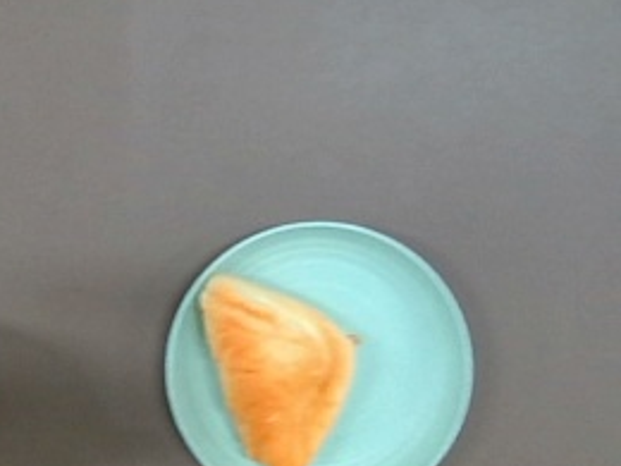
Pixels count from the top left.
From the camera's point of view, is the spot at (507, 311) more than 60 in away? No
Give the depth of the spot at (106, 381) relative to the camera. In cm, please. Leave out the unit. 63
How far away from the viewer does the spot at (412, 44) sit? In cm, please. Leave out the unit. 62
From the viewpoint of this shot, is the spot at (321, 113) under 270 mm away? No
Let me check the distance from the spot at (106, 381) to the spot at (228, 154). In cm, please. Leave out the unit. 18
